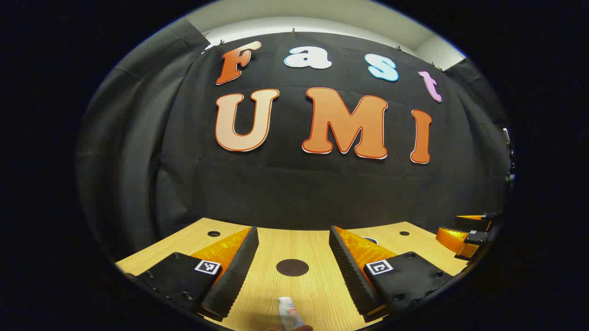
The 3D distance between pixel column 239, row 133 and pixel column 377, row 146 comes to 58.9 cm.
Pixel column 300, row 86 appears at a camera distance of 55.7 cm.
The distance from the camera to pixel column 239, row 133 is 57.5 cm.
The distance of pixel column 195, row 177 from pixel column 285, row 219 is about 46.5 cm.
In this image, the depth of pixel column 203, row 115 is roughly 57.3 cm.
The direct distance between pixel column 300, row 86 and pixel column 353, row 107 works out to 25.6 cm.
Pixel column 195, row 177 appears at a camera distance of 57.4 cm.
